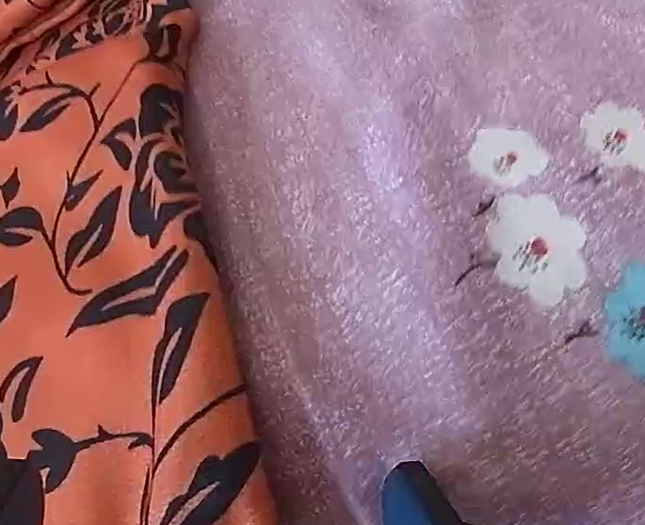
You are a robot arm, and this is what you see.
Query: Depth of the spot at (198,193) from the viewer? Tell me briefly.
Result: Looks like 6.1 inches.
Query: How far does the spot at (73,257) sit from the spot at (356,41)? Tell me briefly.
Result: I'd say 4.4 inches.
Query: how far away is the spot at (541,34) from the camera in this shot
Tell me briefly.
Result: 5.8 inches from the camera.
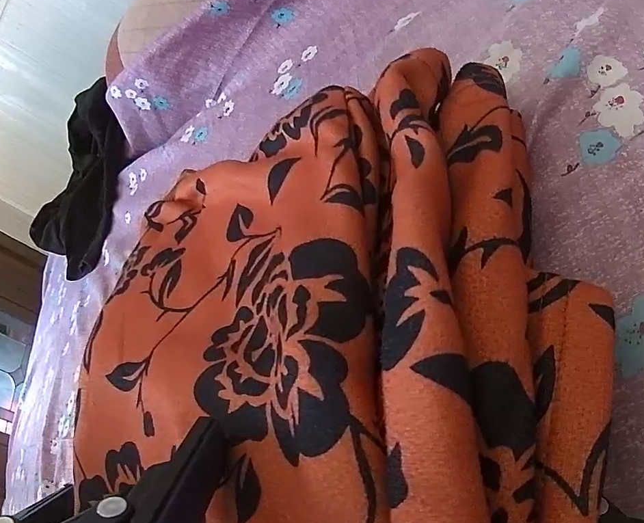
Query: Depth of the spot at (70,478) from the viewer? Tell me briefly.
Result: Looks like 12.2 inches.
Query: How far does the spot at (504,191) sit from the spot at (564,91)? Tell me briefly.
Result: I'd say 3.2 inches.
Query: how far away is the spot at (564,91) from the camera in this shot
Tell me briefly.
Result: 5.6 inches from the camera.
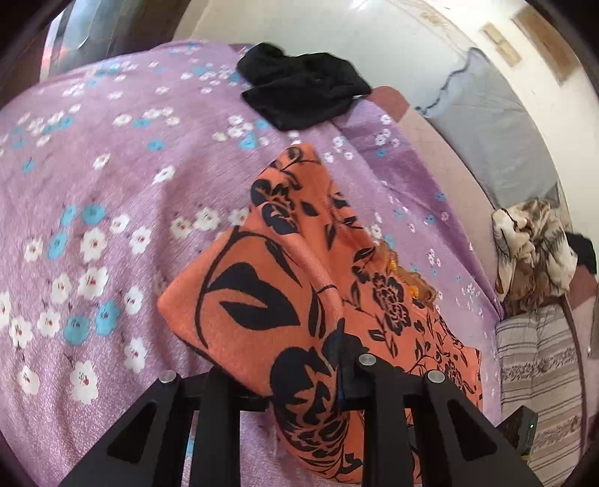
Query: Depth of the spot at (267,133) from the viewer? Tell me briefly.
Result: Looks like 12.4 inches.
Query: How far does the spot at (455,244) sit from the spot at (267,133)? Tell me briefly.
Result: I'd say 20.2 inches.
Query: how far away is the spot at (274,148) from the camera in this shot
Tell me briefly.
Result: 12.0 inches from the camera.
